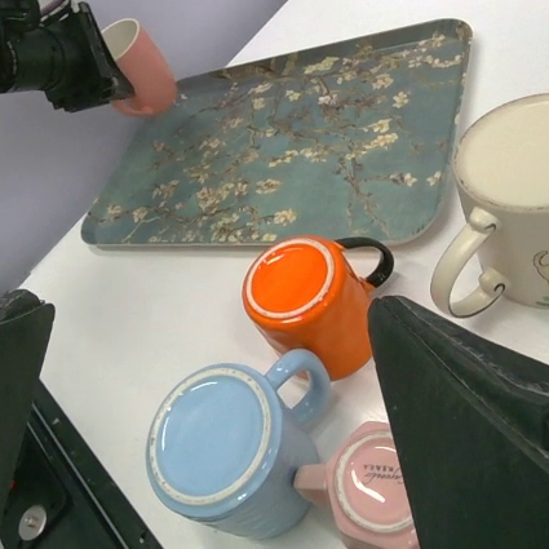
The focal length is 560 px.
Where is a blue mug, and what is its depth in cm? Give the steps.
Position in the image: (230, 446)
Opposite edges: (153, 424), (316, 450)
Size in the image = √((316 - 153)² + (450 - 424)²) = 165 px
Physical size ≈ 11.4 cm
Distance from the camera = focal length × physical size / size in the image = 560 × 11.4 / 165 = 38.7 cm
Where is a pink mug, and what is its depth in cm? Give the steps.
Position in the image: (134, 52)
Opposite edges: (134, 20), (146, 116)
Size in the image = √((146 - 134)² + (116 - 20)²) = 97 px
Physical size ≈ 11.3 cm
Distance from the camera = focal length × physical size / size in the image = 560 × 11.3 / 97 = 65.2 cm
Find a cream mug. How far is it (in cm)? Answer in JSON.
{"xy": [545, 158], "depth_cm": 33.5}
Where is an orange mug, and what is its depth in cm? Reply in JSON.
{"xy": [306, 293], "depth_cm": 39.7}
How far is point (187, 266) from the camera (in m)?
0.600
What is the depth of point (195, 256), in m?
0.603
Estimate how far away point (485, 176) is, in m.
0.349
